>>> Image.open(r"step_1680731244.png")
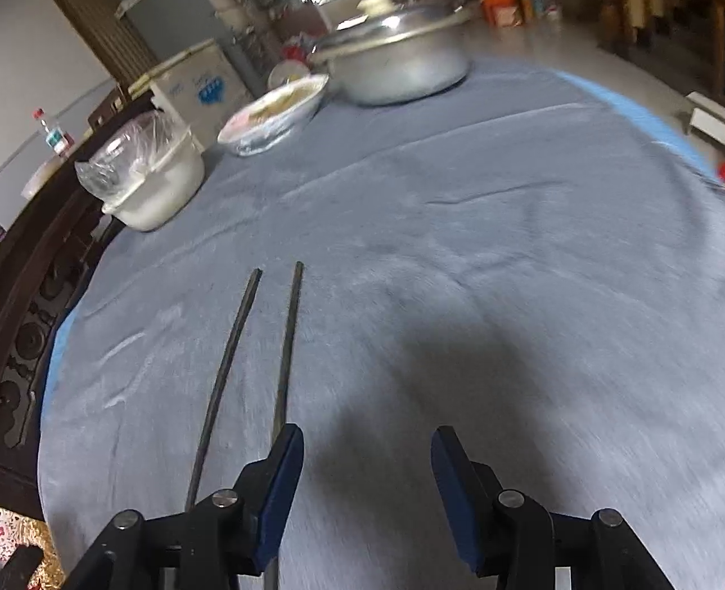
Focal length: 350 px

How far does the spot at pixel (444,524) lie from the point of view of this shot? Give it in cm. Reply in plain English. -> Roughly 12.5 cm.
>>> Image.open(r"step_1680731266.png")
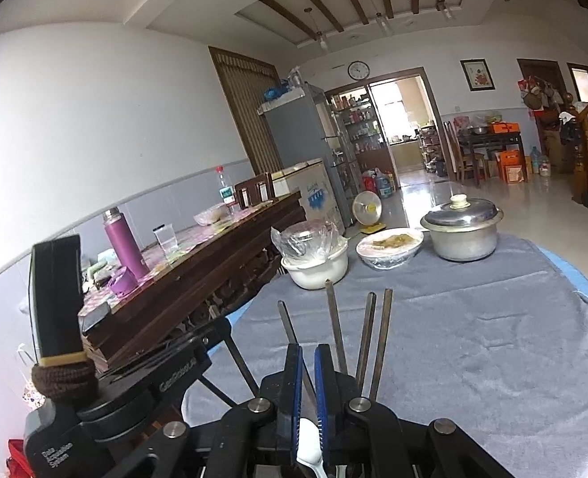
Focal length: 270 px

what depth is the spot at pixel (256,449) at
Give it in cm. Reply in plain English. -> I'd say 6.0 cm.
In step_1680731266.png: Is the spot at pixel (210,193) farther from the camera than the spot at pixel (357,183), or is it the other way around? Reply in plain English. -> the spot at pixel (357,183)
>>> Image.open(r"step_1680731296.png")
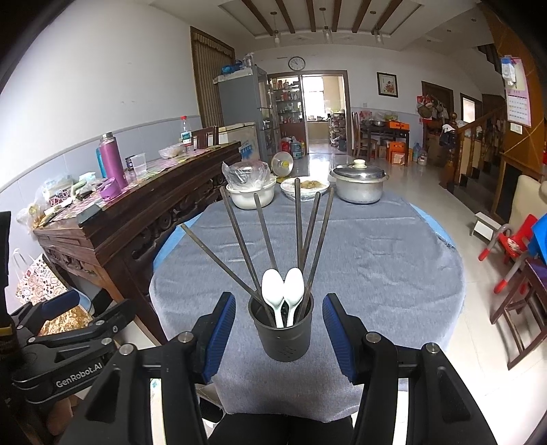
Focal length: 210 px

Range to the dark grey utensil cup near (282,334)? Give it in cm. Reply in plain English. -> I'd say 23.3 cm.
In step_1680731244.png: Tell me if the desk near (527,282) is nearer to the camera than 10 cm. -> no
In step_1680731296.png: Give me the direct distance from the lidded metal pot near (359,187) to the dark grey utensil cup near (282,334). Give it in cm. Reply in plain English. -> Roughly 58.7 cm.
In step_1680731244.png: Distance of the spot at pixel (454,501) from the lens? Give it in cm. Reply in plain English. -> The camera is 7.9 cm from the spot at pixel (454,501).
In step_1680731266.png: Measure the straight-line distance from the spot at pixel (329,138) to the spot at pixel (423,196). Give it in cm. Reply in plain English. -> The distance is about 160.5 cm.
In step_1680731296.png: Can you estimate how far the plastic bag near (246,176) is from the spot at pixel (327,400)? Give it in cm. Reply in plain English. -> Around 65.9 cm, point to point.
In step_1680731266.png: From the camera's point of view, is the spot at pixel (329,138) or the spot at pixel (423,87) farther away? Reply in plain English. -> The spot at pixel (423,87) lies farther out.
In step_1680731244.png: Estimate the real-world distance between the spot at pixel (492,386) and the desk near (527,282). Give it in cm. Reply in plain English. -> Around 6.5 cm, point to point.
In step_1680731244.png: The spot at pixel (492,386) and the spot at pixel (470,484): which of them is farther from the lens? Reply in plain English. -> The spot at pixel (492,386) lies farther out.
